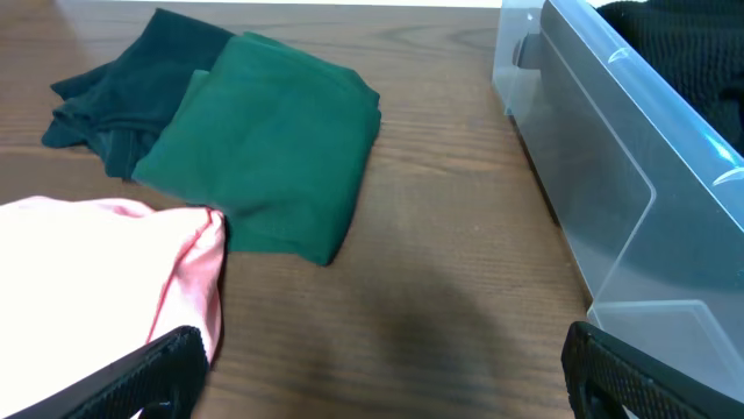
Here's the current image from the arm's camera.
<question>Along the approach vector, what's the offset from the TCP to the black garment @ x=682, y=33? I need it in m. Number only.</question>
<answer>0.198</answer>
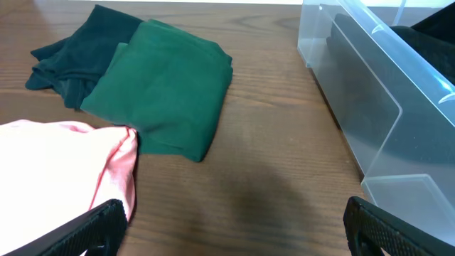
<question>Along the approach vector, what's the offset from the TCP to the dark green cloth @ x=158, y=93? I need it in m. Number only.</question>
<answer>0.159</answer>
